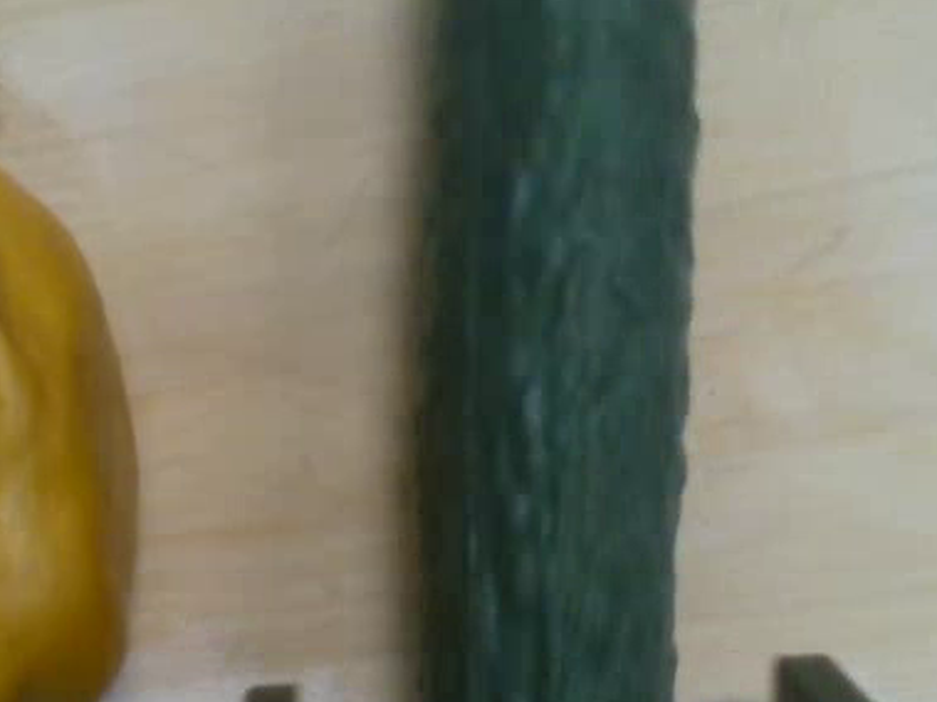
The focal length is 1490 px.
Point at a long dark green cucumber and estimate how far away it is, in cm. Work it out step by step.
Location: (564, 129)
Endpoints: (418, 435), (680, 440)
Size in pixels = sqrt((680 - 418)^2 + (440 - 435)^2) = 262 px
Real size ≈ 3.5 cm
Depth = focal length * real size / size in pixels = 1490 * 3.5 / 262 = 19.9 cm
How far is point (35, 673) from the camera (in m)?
0.197
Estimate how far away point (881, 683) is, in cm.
22.0
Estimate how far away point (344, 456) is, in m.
0.243
